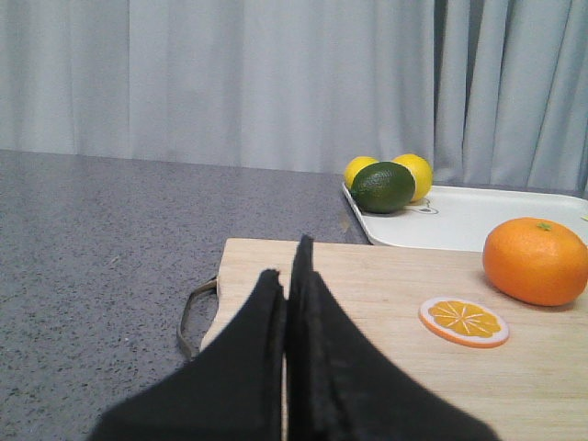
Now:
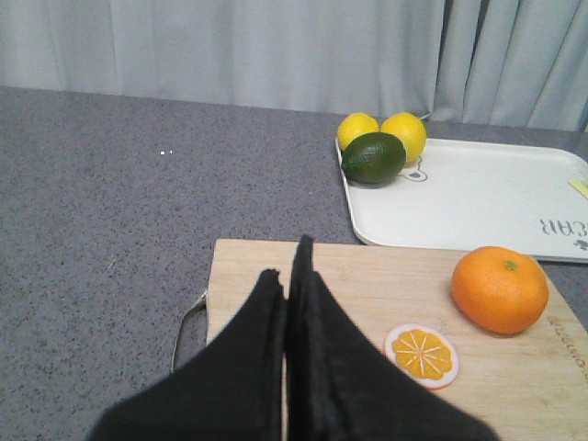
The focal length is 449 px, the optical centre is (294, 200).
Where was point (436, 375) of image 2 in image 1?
[484, 334]
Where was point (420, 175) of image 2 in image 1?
[430, 210]
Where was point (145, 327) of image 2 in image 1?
[148, 305]
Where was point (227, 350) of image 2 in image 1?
on the gripper
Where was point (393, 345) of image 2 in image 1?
[430, 311]
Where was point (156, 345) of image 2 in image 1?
[160, 319]
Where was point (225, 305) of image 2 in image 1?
[239, 281]
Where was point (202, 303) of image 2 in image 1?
[212, 285]
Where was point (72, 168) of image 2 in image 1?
[78, 199]
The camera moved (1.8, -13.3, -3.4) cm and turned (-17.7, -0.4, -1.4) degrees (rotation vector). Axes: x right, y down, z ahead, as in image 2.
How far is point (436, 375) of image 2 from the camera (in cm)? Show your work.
In image 1: (484, 334)
Lens distortion: small
Corrected for the turn = (484, 334) rotated by (17.7, 0.4, 1.4) degrees = (478, 196)
Parallax in y = 196 - 375 = -179 px
Pixels from centre = 196 - 200 = -4 px
Depth = (focal length * move down - pixels from centre * move ahead) / parallax = (449 * (-13.3) - (-4) * (-3.4)) / (-179) = (-5971.7 - 13.6) / (-179) = -5985.3 / (-179) = 33.4 cm
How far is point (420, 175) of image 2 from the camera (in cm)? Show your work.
In image 1: (430, 210)
Lens distortion: small
Corrected for the turn = (430, 210) rotated by (17.7, 0.4, 1.4) degrees = (441, 71)
Parallax in y = 71 - 175 = -104 px
Pixels from centre = 71 - 200 = -129 px
Depth = (focal length * move down - pixels from centre * move ahead) / parallax = (449 * (-13.3) - (-129) * (-3.4)) / (-104) = (-5971.7 - 438.6) / (-104) = -6410.3 / (-104) = 61.6 cm
